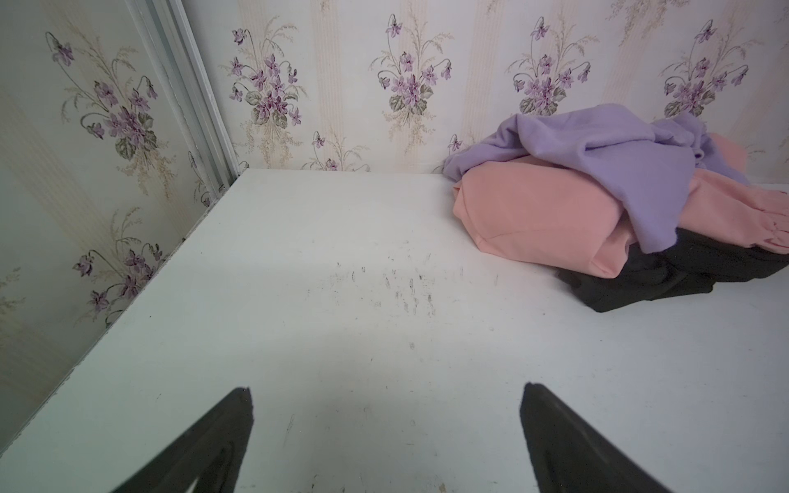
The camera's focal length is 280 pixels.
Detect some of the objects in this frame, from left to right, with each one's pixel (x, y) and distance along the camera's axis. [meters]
pink cloth: [527, 208]; 0.280 m
purple cloth: [649, 168]; 0.268 m
black cloth: [696, 261]; 0.286 m

